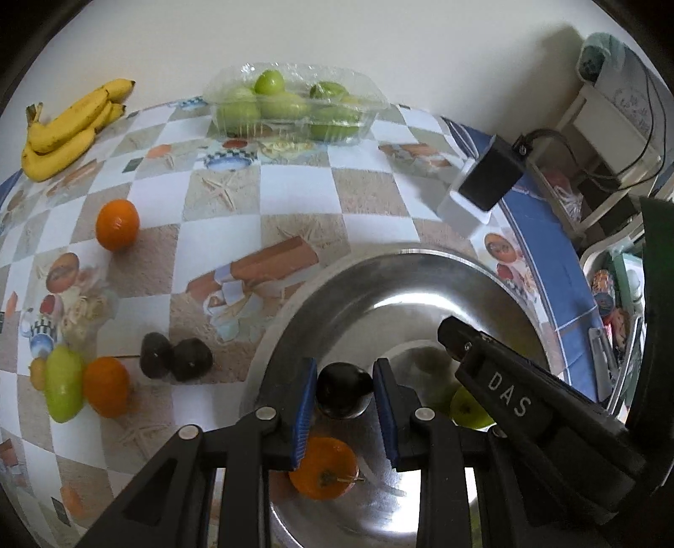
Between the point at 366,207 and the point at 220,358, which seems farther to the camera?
the point at 366,207

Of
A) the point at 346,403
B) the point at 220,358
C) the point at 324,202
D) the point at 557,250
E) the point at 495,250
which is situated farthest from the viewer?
the point at 557,250

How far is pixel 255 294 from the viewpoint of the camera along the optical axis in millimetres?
165

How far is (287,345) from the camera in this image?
0.435 ft

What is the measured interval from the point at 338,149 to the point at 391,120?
0.14 meters

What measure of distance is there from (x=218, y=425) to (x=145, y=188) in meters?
0.21

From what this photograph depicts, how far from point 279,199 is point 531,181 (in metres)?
0.48

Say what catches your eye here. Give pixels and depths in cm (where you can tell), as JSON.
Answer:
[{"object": "green fruit", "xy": [63, 390]}, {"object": "dark plum", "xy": [342, 394], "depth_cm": 11.3}, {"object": "green apple", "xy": [466, 409], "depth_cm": 13.9}, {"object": "steel bowl", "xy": [421, 270], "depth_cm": 17.8}]

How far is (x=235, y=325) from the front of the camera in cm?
15.4

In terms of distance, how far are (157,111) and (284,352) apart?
0.39m

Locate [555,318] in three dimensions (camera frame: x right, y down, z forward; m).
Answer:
(0.256, 0.026, 0.232)

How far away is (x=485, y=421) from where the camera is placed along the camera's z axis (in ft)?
0.43

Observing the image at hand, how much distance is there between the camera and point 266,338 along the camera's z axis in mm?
124

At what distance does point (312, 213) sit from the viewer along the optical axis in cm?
20.2

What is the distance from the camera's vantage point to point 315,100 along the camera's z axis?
19.0cm

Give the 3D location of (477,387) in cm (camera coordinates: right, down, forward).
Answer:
(4.4, 2.9, 7.2)

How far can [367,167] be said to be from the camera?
24.2 centimetres

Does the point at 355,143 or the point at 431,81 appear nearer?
the point at 355,143
